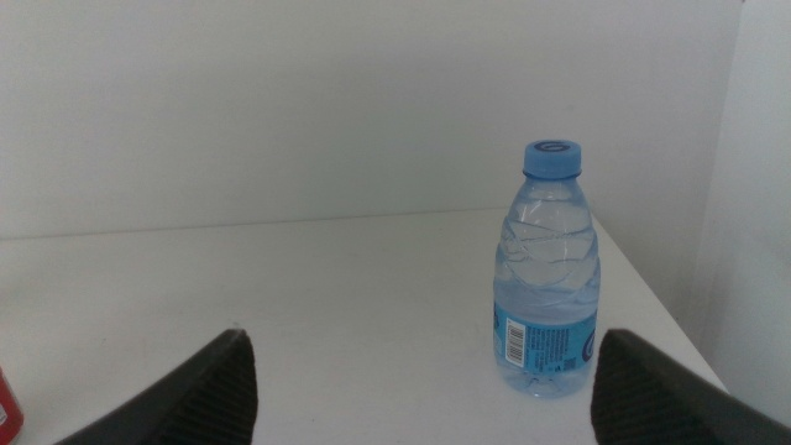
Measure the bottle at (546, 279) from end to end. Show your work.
True size ≈ 16.5 cm
Edge pixels: (546, 141), (546, 397)
Size in pixels = 397 − 141 = 256 px
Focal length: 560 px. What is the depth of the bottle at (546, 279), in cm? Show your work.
Distance from the camera = focal length × true size ÷ size in pixels = 560 × 16.5 ÷ 256 = 36.1 cm
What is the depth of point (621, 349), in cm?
10.5
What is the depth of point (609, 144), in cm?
63.0
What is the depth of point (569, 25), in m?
0.572
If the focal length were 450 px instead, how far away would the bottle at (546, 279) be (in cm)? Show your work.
Distance from the camera = focal length × true size ÷ size in pixels = 450 × 16.5 ÷ 256 = 29.0 cm
